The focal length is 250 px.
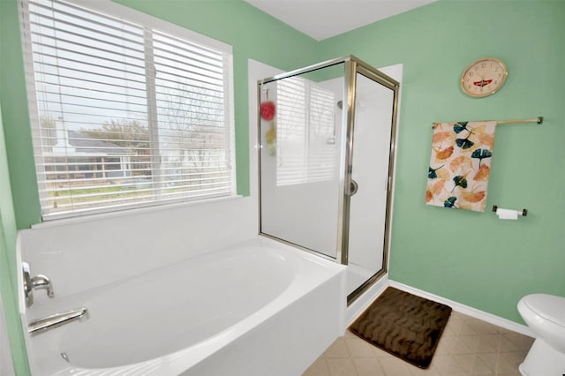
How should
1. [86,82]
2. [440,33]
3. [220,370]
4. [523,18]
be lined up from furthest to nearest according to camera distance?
1. [440,33]
2. [523,18]
3. [86,82]
4. [220,370]

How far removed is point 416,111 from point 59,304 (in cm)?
277

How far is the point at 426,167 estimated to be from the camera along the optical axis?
6.92 ft

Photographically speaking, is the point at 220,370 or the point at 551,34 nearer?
the point at 220,370

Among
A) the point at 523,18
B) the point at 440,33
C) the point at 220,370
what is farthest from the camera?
the point at 440,33

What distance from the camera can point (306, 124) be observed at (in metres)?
2.32

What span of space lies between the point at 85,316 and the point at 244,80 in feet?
5.90

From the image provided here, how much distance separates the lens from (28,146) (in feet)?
3.96

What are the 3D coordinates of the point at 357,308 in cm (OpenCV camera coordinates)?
(61, 97, 200)

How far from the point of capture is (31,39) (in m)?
1.20

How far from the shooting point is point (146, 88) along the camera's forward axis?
1.56m

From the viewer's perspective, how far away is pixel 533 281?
5.67 feet

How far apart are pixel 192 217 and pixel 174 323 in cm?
70

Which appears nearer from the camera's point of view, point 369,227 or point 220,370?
point 220,370

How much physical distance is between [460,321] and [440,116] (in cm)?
162

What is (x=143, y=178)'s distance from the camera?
160 centimetres

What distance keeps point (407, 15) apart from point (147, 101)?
217 cm

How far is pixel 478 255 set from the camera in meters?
1.93

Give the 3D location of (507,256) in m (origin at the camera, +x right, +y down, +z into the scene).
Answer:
(1.64, 0.50, 1.81)

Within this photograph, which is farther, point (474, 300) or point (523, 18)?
point (474, 300)

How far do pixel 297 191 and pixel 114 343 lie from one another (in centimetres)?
168

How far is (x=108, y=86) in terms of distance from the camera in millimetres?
1417

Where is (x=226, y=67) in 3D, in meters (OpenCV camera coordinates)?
(-0.44, -0.94, 1.93)
